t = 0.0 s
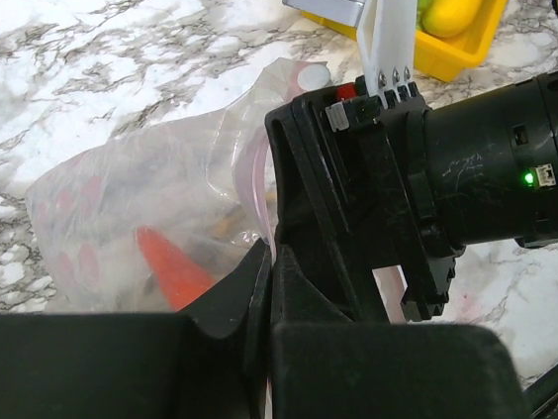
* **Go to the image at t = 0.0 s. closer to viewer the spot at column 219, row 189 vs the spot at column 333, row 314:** The spot at column 333, row 314
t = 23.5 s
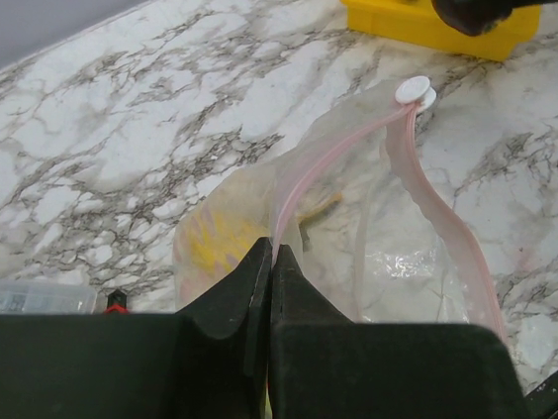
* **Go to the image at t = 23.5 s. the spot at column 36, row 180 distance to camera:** 19.5 inches
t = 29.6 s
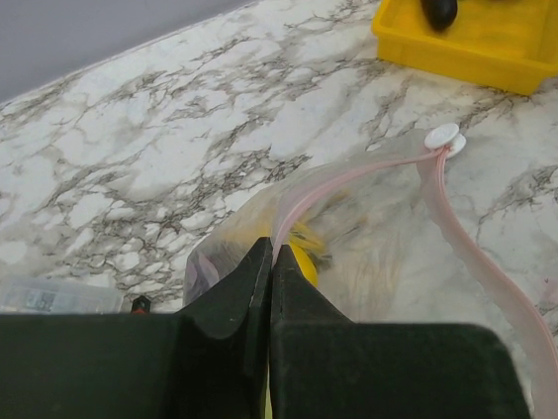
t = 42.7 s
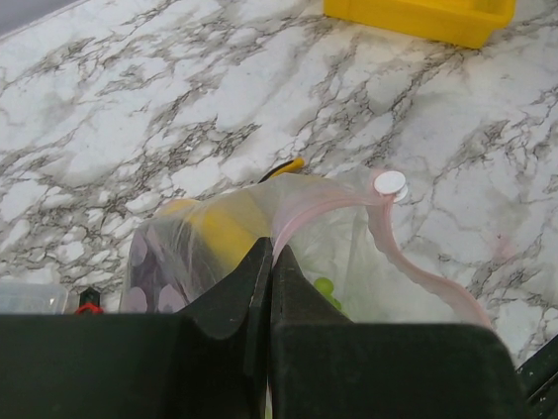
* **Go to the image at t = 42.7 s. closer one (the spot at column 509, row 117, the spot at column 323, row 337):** The spot at column 323, row 337
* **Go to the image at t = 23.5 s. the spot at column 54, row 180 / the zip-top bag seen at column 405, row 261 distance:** 17.3 inches
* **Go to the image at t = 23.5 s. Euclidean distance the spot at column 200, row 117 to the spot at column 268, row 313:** 18.1 inches
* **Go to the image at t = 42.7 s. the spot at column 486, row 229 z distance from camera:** 16.6 inches
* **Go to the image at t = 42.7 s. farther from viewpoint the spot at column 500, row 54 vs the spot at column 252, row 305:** The spot at column 500, row 54
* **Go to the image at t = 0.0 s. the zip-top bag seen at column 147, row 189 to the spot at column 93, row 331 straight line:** 15.9 inches
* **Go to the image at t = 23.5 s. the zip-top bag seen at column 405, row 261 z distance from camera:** 17.1 inches
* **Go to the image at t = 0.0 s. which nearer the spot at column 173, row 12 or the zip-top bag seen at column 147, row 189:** The zip-top bag seen at column 147, row 189
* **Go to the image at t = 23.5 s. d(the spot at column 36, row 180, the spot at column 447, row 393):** 22.3 inches
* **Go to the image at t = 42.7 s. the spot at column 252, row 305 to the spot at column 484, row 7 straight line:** 24.3 inches
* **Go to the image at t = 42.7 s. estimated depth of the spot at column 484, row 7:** 21.0 inches
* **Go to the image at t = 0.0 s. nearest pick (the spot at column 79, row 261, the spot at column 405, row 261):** The spot at column 405, row 261
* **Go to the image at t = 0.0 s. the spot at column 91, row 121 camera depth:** 17.5 inches
